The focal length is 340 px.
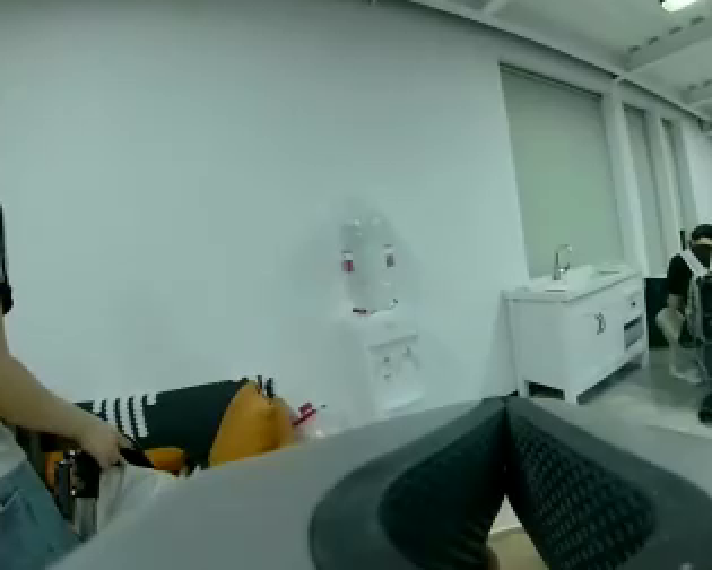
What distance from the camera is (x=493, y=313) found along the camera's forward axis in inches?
83.29

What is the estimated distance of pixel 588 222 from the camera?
100.41 inches

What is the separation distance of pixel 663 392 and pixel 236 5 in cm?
348.6

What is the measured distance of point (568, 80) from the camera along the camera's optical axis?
232.7 cm

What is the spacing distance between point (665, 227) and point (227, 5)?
4910 mm

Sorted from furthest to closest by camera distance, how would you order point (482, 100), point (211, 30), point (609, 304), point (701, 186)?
1. point (701, 186)
2. point (482, 100)
3. point (609, 304)
4. point (211, 30)

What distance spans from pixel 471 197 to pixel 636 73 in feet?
8.52

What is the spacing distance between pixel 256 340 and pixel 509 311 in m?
1.51

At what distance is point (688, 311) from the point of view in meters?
1.35

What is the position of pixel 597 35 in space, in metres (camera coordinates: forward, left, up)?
(1.983, -1.952, 2.248)

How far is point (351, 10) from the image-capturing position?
1754 mm

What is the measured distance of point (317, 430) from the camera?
1600mm

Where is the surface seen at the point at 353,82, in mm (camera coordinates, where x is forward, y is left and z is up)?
(1790, 79, 1122)

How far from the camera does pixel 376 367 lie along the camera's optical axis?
1.60 meters

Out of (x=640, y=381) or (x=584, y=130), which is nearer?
(x=640, y=381)

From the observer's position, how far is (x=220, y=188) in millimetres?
1663

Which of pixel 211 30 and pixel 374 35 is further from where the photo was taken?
pixel 374 35

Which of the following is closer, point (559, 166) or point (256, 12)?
point (256, 12)

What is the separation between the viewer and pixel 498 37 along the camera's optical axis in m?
2.05

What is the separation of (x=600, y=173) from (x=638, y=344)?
1774 millimetres

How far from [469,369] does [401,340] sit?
0.71m

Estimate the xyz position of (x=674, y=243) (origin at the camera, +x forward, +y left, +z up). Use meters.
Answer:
(2.968, -3.887, 0.425)

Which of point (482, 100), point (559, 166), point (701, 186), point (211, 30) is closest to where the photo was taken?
point (211, 30)
